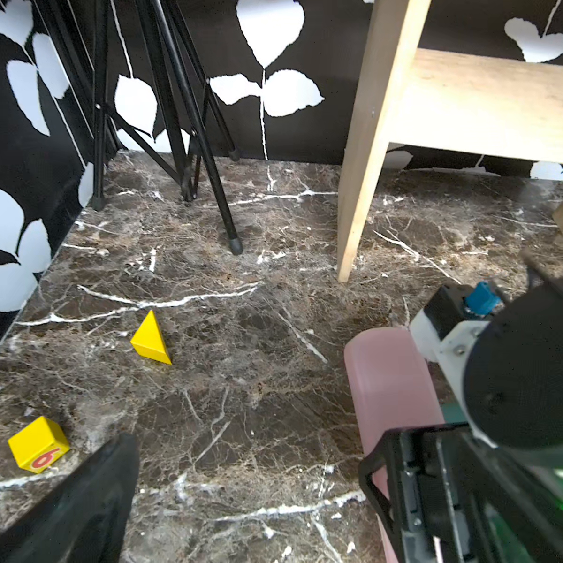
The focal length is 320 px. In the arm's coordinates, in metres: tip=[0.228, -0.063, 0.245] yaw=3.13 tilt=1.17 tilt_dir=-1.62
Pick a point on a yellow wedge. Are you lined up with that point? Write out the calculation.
Yellow wedge: at (148, 338)
Going straight down, the gripper lands at: (273, 522)
Gap right in the image: about -0.143 m
Gap up in the image: about 0.147 m
Image right, in the arm's axes = (cos(yaw), sin(yaw)) = (cos(3.13), sin(3.13)) = (-1.000, 0.012)
Image up, in the arm's axes = (-sin(yaw), cos(yaw)) = (-0.012, -1.000)
Move = gap right * image right + gap up * image up = -0.143 * (-1.000, 0.012) + 0.147 * (-0.012, -1.000) = (0.141, -0.149) m
New position = tip + move = (0.228, -0.063) + (0.141, -0.149) = (0.369, -0.212) m
Length of the move = sqrt(0.141^2 + (-0.149)^2) = 0.205 m
Lined up (within 0.02 m)? 0.205 >= 0.02, so no
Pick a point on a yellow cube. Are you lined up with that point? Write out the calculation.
Yellow cube: at (38, 444)
Going straight down, the gripper lands at: (273, 522)
Gap right in the image: about -0.207 m
Gap up in the image: about 0.048 m
Image right, in the arm's axes = (cos(yaw), sin(yaw)) = (cos(3.13), sin(3.13)) = (-1.000, 0.012)
Image up, in the arm's axes = (-sin(yaw), cos(yaw)) = (-0.012, -1.000)
Move = gap right * image right + gap up * image up = -0.207 * (-1.000, 0.012) + 0.048 * (-0.012, -1.000) = (0.206, -0.050) m
New position = tip + move = (0.228, -0.063) + (0.206, -0.050) = (0.434, -0.113) m
Length of the move = sqrt(0.206^2 + (-0.050)^2) = 0.212 m
Lined up (within 0.02 m)? 0.212 >= 0.02, so no
